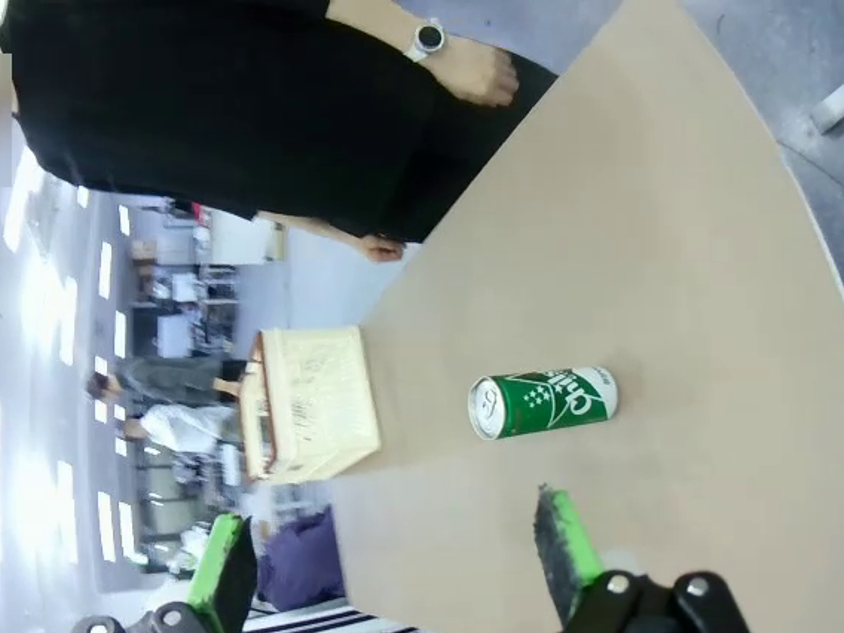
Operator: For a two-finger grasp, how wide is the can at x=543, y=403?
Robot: About 5.1 cm.
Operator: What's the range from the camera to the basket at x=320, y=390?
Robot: Looks like 99.2 cm.
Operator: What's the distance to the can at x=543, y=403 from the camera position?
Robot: Its depth is about 43.2 cm.
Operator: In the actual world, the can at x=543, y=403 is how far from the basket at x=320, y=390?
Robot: approx 62.2 cm
